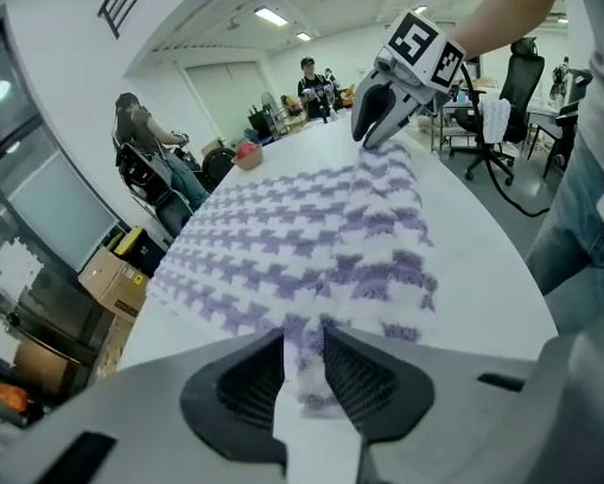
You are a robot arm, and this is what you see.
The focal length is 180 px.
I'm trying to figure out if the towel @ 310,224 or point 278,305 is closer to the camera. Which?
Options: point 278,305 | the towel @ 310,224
point 278,305
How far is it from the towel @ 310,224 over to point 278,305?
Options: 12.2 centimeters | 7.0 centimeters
12.2 centimeters
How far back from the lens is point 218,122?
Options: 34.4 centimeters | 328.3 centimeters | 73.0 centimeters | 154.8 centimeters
328.3 centimeters
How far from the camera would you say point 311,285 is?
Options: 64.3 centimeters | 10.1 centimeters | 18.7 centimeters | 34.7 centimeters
18.7 centimeters
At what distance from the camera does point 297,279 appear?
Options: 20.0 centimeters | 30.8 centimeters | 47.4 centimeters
20.0 centimeters
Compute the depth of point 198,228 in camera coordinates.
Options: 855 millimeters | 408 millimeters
408 millimeters
